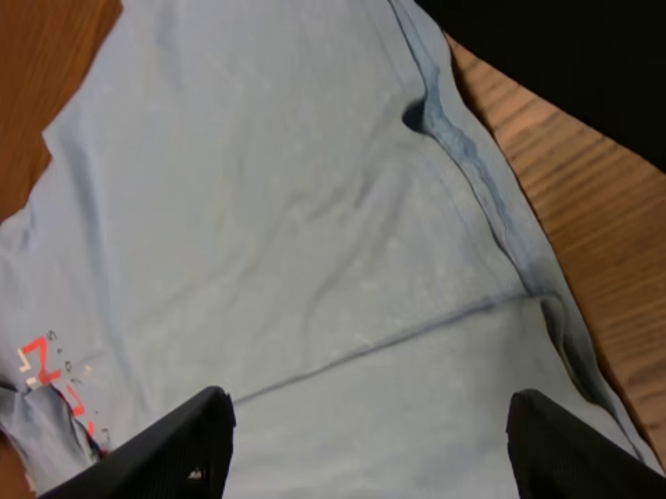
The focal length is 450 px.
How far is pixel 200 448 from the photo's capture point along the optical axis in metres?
0.08

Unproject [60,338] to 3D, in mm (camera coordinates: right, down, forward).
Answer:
(-244, 80, 423)

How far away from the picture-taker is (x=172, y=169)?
0.27 metres

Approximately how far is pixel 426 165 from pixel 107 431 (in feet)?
1.32

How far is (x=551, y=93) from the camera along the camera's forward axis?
0.466 ft

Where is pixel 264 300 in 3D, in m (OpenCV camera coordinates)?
(-0.037, 0.028, 0.254)

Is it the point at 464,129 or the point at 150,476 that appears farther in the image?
the point at 464,129

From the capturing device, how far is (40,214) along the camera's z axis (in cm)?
36.7

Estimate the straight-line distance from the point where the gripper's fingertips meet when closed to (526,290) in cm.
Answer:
10.1

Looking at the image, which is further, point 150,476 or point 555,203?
point 555,203

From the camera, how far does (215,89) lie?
0.23 m

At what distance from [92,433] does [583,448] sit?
49.1cm

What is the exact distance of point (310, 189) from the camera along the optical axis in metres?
0.21

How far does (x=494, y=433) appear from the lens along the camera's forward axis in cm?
19.4

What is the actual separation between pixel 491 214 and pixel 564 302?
0.04 m

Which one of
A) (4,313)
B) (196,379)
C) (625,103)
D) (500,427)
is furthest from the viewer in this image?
(4,313)

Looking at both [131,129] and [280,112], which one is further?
[131,129]

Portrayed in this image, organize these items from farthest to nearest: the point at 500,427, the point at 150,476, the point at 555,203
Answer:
the point at 500,427 > the point at 555,203 > the point at 150,476

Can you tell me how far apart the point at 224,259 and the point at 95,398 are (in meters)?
0.25

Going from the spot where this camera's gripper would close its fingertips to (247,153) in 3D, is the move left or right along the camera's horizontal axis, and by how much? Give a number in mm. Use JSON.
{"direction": "left", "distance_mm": 50}

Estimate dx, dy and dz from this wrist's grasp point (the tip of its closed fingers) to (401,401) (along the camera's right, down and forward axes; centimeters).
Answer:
(2.6, 4.0, 12.5)

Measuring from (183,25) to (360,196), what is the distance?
0.414 ft

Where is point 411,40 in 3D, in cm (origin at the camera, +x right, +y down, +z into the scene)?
(2.9, -7.8, 16.5)

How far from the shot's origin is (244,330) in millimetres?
272

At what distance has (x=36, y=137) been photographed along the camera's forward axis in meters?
0.34

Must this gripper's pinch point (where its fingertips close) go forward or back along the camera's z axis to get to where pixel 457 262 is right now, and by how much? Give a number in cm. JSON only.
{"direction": "forward", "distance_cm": 8.7}
